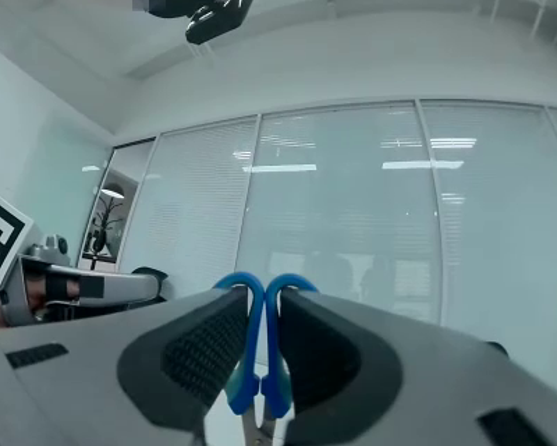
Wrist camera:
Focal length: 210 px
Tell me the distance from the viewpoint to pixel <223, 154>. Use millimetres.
1382
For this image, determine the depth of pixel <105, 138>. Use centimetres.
183.8
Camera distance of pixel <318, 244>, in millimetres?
1077
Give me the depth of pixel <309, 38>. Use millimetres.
1357
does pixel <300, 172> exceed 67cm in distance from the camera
Yep
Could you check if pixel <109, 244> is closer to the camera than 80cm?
Nope
